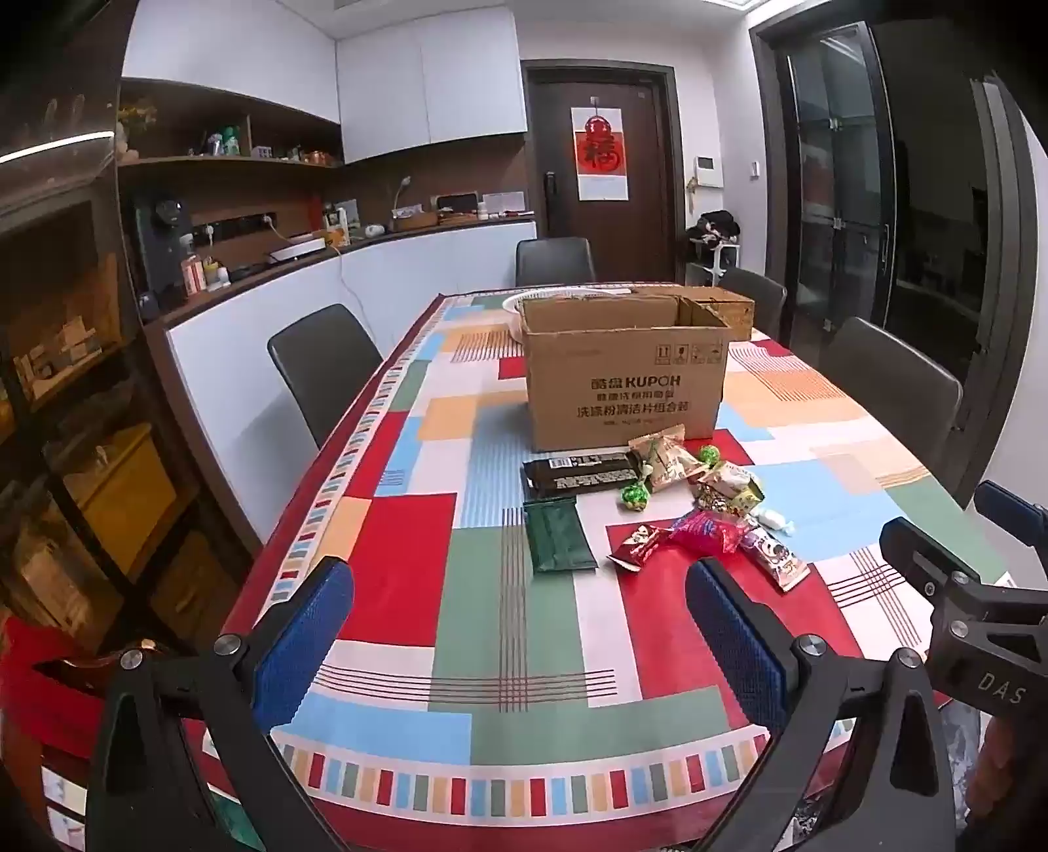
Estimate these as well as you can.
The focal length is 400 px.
required jaw opening for the green packet:
5 cm.
dist the cardboard box near [616, 367] to the green packet near [558, 542]:
19 cm.
more distant of the red wrapper near [631, 554] / the cardboard box near [616, 367]:
The cardboard box.
